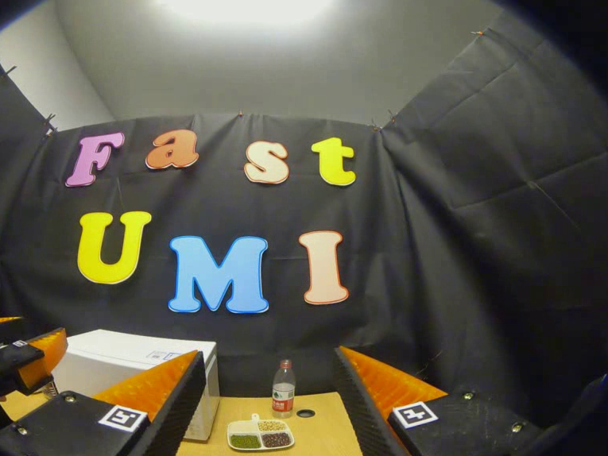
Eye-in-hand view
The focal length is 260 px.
Query: Measure how far the point at x=447, y=295 and the point at x=241, y=136 are from each other. Report lengths in metres.
Result: 1.099 metres
Query: Measure how far the point at x=446, y=191 and the point at x=406, y=110 are from each other. Report lengths in metres.
Result: 0.526 metres
Query: Measure how far the point at x=436, y=380 and the point at x=67, y=250 are from each other. Report lengths in metres.
Result: 1.507 metres
Query: Can you tell how far the point at x=406, y=110 is from the camera, in metres?
Result: 1.038 metres
